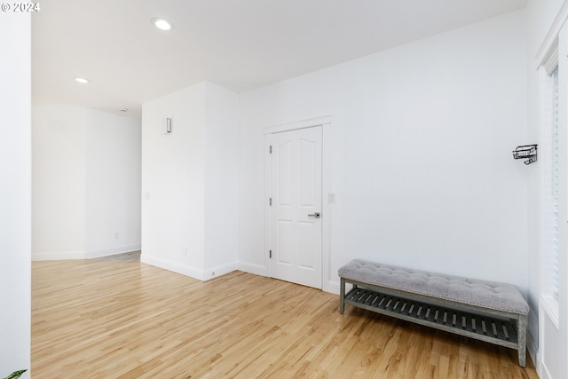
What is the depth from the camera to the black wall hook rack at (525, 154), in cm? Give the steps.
Edge pixels: (512, 154), (537, 154)
Actual span across the view ≈ 19.6 cm
Span in the image = 537 − 512 = 25 px
Focal length ≈ 260 px
Depth = focal length × actual span ÷ span in the image = 260 × 19.6 ÷ 25 = 203.8 cm
